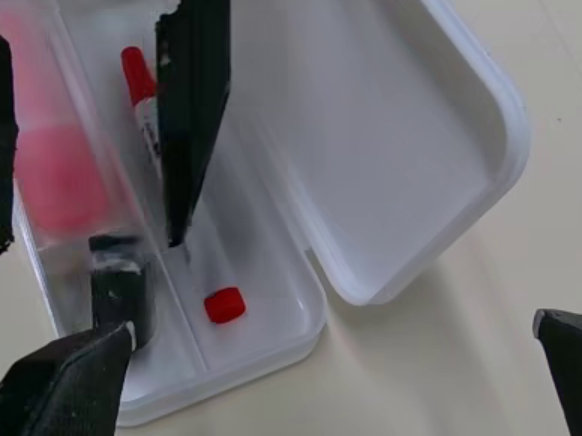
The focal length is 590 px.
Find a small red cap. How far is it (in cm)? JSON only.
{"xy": [225, 307], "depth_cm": 20.3}
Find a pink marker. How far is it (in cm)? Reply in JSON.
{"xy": [56, 162], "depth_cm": 21.1}
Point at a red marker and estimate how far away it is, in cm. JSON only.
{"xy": [140, 95], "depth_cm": 24.1}
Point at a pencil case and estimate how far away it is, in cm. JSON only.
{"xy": [258, 213], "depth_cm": 22.6}
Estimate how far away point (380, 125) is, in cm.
17.8
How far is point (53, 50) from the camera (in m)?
0.245
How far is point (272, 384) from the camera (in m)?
0.198
